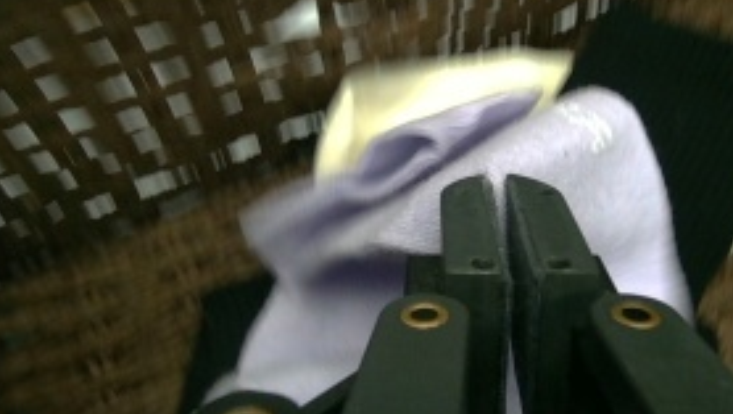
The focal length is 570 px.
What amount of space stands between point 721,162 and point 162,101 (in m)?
0.173

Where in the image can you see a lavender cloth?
(381, 204)

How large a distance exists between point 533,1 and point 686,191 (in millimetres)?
95

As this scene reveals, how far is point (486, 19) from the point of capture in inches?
8.23

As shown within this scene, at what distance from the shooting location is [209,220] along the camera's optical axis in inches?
8.16

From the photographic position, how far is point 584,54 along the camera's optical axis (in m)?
0.191

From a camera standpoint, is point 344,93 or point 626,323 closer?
point 626,323

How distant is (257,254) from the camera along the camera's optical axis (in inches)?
7.83

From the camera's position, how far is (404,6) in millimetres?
190

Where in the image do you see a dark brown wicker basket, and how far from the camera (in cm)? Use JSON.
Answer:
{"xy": [77, 75], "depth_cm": 16.1}

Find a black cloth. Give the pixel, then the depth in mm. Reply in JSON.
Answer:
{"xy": [702, 114], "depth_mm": 173}

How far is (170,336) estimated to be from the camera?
18.7 centimetres

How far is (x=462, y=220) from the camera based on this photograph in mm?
95

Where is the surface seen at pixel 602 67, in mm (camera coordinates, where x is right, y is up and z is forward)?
(81, 48, 188)

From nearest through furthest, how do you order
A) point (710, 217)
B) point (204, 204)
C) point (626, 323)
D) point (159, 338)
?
point (626, 323) < point (710, 217) < point (159, 338) < point (204, 204)

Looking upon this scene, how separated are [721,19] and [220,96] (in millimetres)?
223

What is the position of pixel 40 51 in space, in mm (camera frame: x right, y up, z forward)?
(-80, 39, 152)

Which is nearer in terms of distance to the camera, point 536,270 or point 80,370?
point 536,270

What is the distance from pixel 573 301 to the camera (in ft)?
0.247

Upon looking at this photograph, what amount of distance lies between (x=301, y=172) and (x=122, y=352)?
81mm
